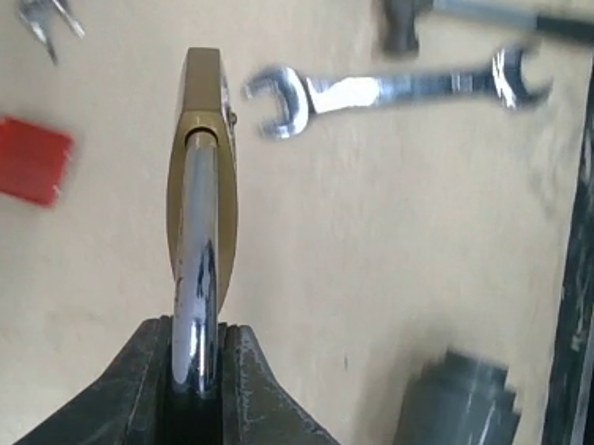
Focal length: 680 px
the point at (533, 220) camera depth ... 0.389 metres
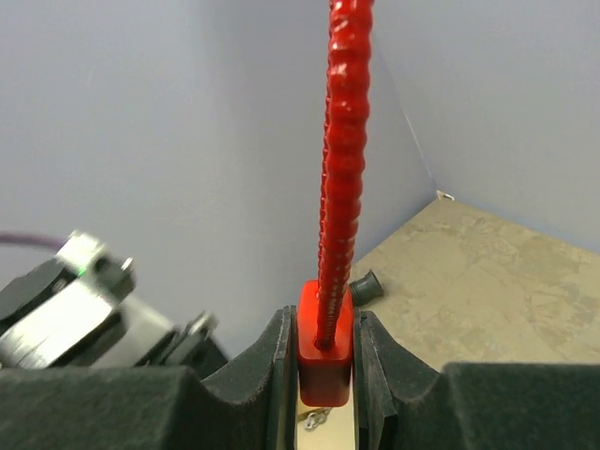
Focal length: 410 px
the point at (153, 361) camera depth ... 0.222 metres
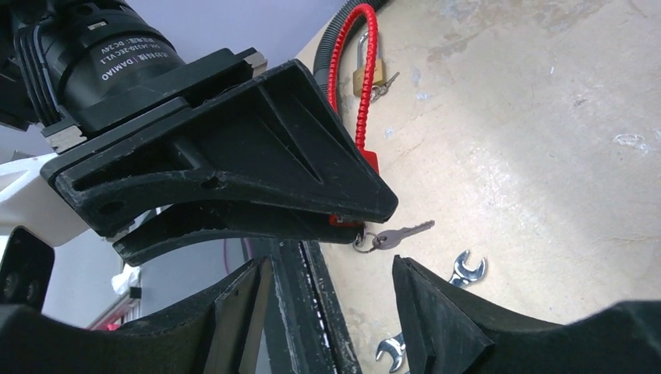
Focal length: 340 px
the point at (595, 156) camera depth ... 0.331 metres
